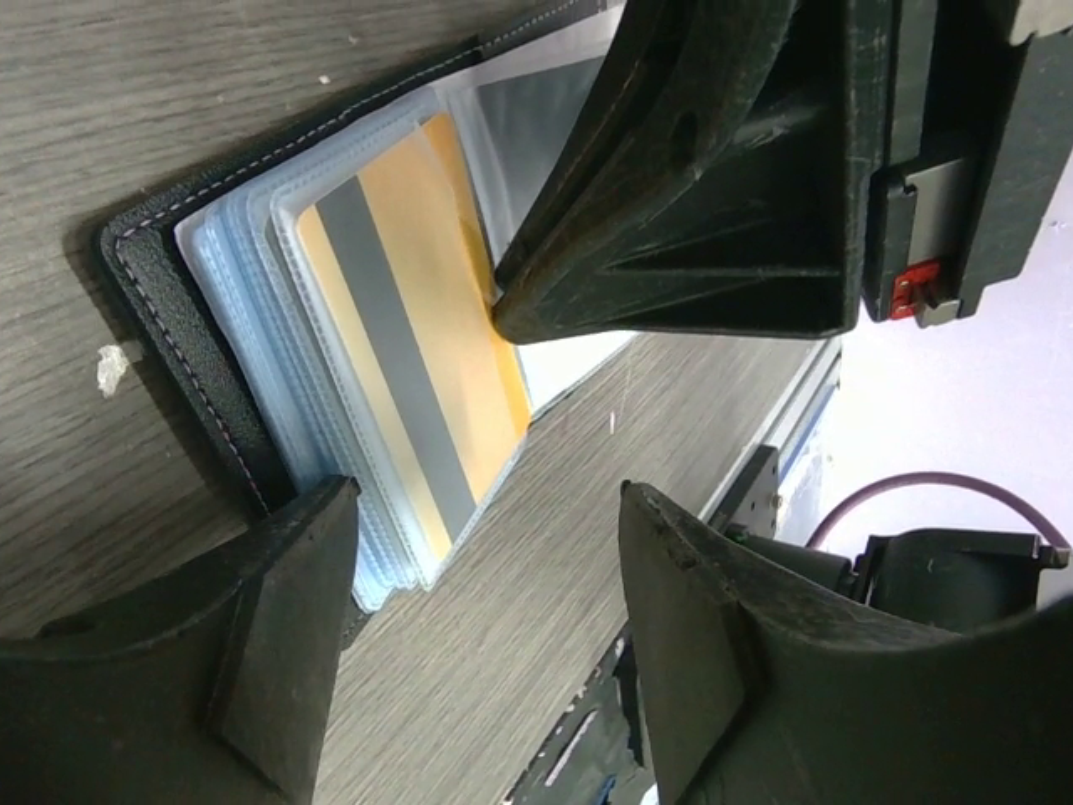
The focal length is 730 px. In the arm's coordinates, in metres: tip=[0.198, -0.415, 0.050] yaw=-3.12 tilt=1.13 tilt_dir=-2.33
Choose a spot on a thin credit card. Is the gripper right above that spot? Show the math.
Thin credit card: at (391, 235)
Where the gripper would land: (420, 481)
Gap right in the picture ≈ -0.009 m
Gap up in the picture ≈ 0.052 m
Picture right, in the arm's axes = (cos(yaw), sin(yaw)) = (cos(-3.12), sin(-3.12)) = (-1.000, -0.022)
Picture up, in the arm's axes = (-sin(yaw), cos(yaw)) = (0.022, -1.000)
Move = gap right × picture right + gap up × picture up = -0.009 × (-1.000, -0.022) + 0.052 × (0.022, -1.000) = (0.010, -0.052) m
Target = tip + move = (0.198, -0.415) + (0.010, -0.052) = (0.208, -0.467) m
Length of the move = √(0.010² + (-0.052)²) = 0.053 m
Lined up (within 0.02 m)? 0.053 ≥ 0.02, so no
